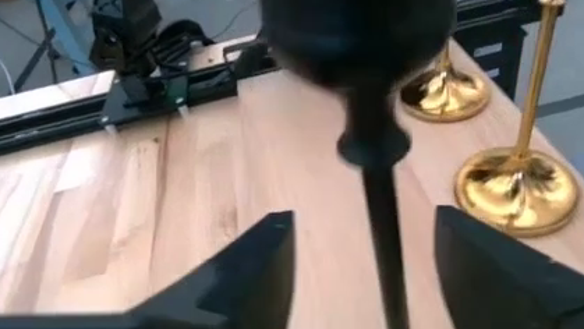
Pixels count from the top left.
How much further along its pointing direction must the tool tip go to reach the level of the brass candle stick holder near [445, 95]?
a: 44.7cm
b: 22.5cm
b
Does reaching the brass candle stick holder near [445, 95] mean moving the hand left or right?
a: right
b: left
a
